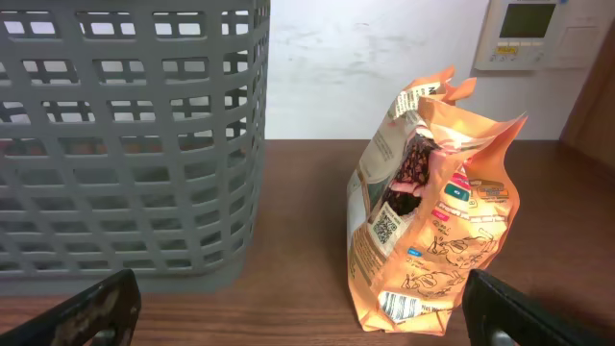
1. Report the distance the orange snack bag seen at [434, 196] lies ahead of the fingertips along the gripper's heading. In cm, please.
11.1 cm
2. What direction, left or right, puts the gripper in line with the orange snack bag?
right
